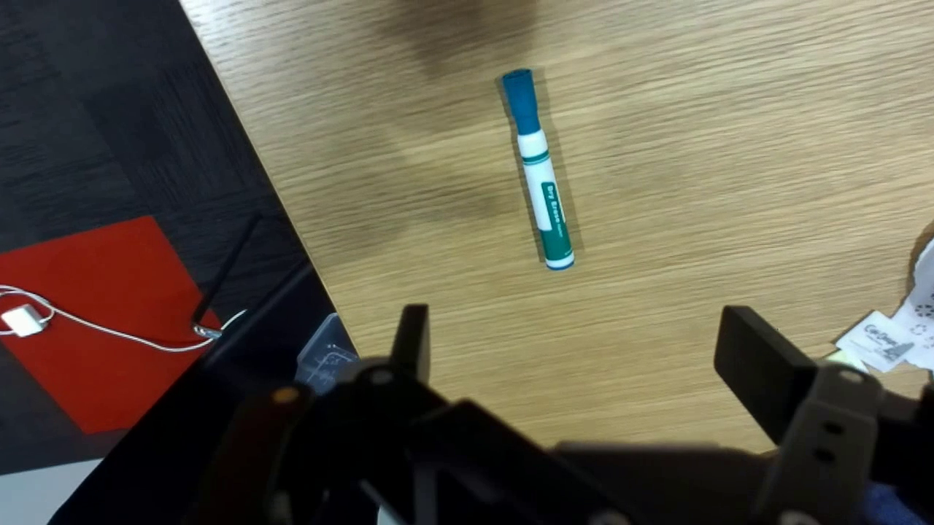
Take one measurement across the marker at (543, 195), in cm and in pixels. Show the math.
Actual size ≈ 13.6 cm
Edges: (515, 71), (561, 269)
Size in pixels = √((561 − 515)² + (269 − 71)²) = 203 px
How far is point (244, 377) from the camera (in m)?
0.811
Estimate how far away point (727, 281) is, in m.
0.392
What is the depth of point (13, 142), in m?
1.161
